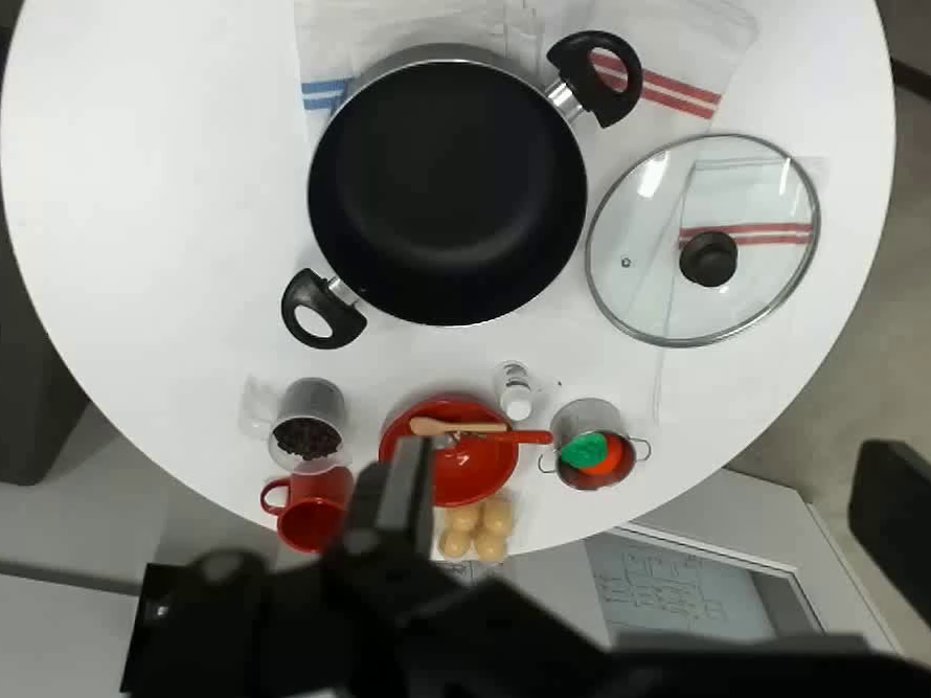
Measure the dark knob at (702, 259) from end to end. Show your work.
Physical size ≈ 5.9 cm
Opposite edges: (679, 259), (736, 259)
Apparent size = 736 - 679 = 57 px
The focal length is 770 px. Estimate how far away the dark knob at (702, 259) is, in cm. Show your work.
Distance = focal length * physical size / apparent size = 770 * 5.9 / 57 = 79.7 cm
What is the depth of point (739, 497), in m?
2.108
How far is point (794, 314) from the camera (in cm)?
89.1
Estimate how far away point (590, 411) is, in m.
0.932
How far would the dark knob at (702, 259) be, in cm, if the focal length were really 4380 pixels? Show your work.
Distance = focal length * physical size / apparent size = 4380 * 5.9 / 57 = 453.4 cm
